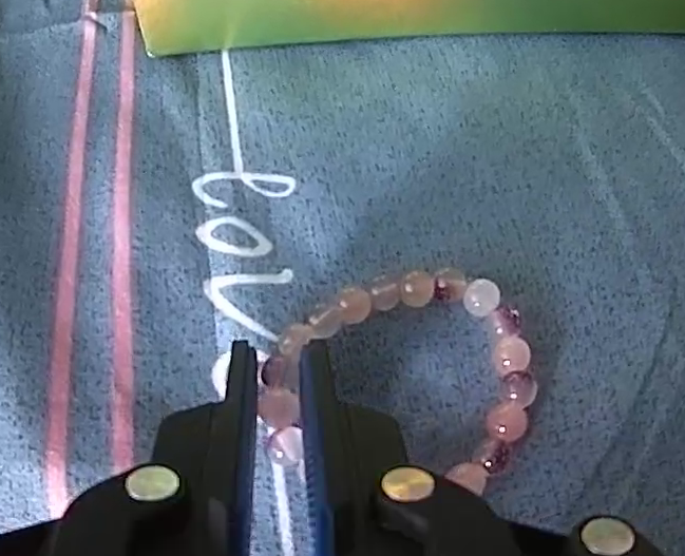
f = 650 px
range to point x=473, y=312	14 centimeters
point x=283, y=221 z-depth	16 centimeters
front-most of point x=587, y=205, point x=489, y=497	point x=489, y=497
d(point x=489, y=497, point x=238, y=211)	9 centimeters
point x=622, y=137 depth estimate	17 centimeters
